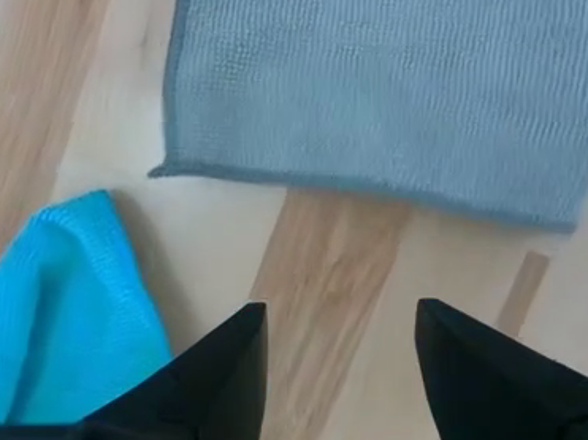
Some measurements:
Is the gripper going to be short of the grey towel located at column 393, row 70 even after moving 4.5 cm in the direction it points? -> yes
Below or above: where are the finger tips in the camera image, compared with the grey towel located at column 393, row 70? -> below
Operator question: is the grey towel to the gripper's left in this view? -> no
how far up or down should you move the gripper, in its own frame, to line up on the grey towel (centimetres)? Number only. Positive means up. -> +4.8
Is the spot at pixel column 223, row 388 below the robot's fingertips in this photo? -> yes
